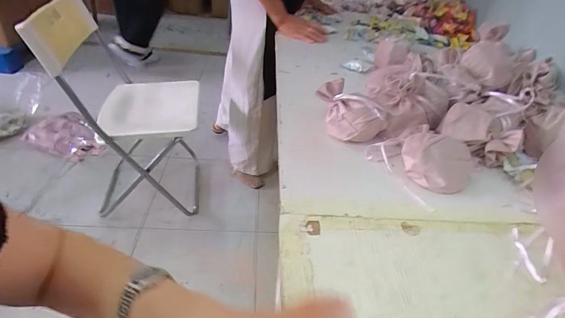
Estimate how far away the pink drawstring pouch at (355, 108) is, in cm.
64.1
